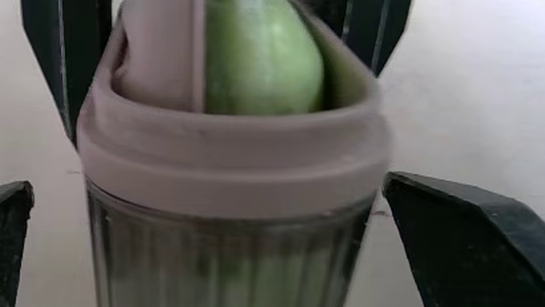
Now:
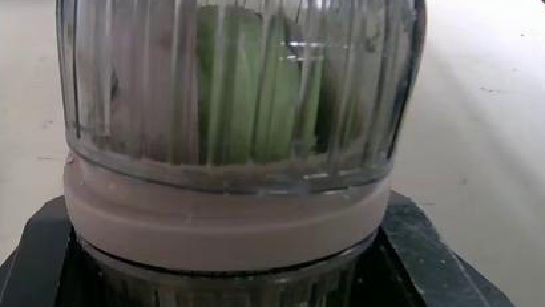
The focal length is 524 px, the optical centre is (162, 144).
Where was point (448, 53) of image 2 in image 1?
[525, 51]
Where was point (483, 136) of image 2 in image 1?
out of view
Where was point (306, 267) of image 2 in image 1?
on the gripper
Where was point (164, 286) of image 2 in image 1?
on the gripper
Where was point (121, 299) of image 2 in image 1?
on the gripper
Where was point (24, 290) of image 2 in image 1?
on the gripper
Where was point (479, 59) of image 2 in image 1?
out of view
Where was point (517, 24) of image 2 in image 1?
out of view
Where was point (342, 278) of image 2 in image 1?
on the gripper
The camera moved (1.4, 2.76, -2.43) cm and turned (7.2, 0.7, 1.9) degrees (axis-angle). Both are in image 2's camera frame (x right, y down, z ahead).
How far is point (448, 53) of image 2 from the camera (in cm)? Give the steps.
Match in image 1: (525, 51)
Lens distortion: too large to triangulate
Depth ≈ 25.5 cm
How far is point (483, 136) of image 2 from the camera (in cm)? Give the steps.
Match in image 1: out of view, so can't triangulate
Depth ≈ 20.5 cm
